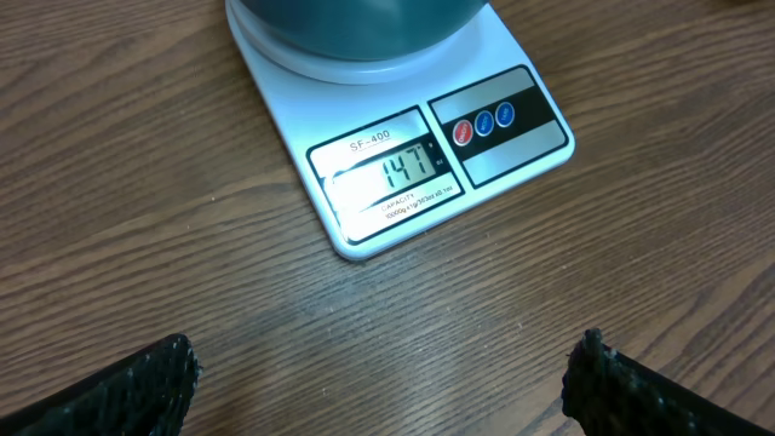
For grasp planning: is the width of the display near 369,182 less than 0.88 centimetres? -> no
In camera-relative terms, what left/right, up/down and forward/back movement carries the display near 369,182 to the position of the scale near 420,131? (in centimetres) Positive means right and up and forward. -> [2.7, 2.9, 1.0]
